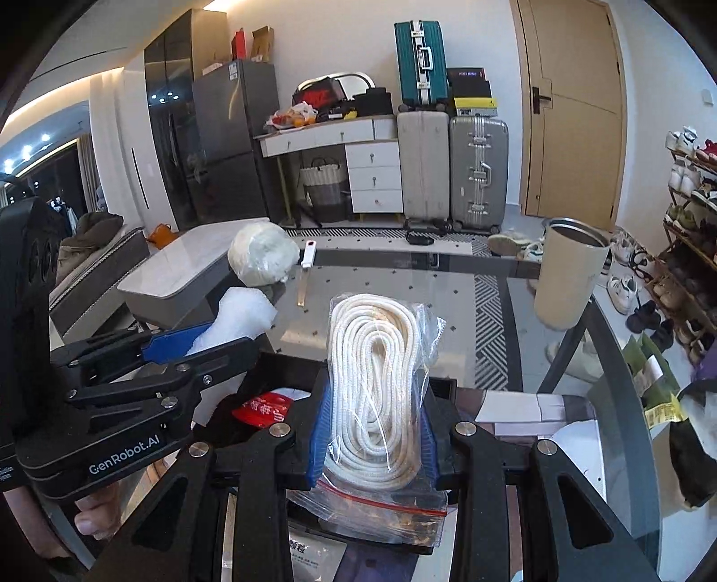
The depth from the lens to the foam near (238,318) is 6.0 in.
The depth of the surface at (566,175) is 59.8 in.
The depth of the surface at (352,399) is 4.2 in.
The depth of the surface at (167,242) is 80.8 in.
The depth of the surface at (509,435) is 8.0 in.
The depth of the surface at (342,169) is 66.0 in.
